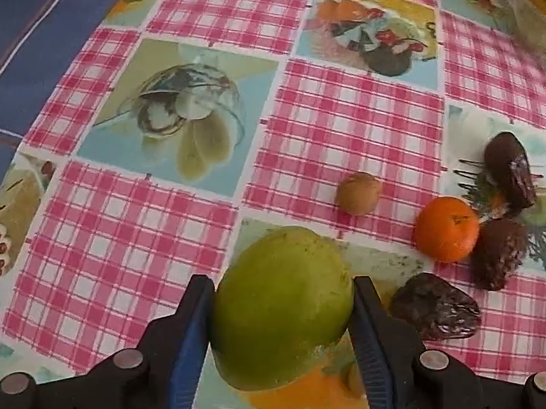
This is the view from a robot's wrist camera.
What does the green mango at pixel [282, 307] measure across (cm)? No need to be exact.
4 cm.
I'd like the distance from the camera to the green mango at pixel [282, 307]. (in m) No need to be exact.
0.09 m.
